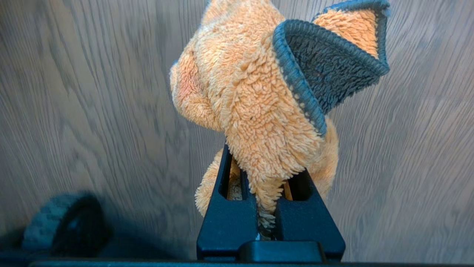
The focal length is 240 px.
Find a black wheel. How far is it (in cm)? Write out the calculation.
Pixel: (68, 232)
Opposite edges: (29, 224), (106, 224)
Span in the image = 106 - 29 = 77 px
Actual span ≈ 14.2 cm
Distance from the camera = focal length · actual span / span in the image = 240 · 14.2 / 77 = 44.3 cm
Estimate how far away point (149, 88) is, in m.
0.405
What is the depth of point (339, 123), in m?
0.405
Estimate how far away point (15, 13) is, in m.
0.370
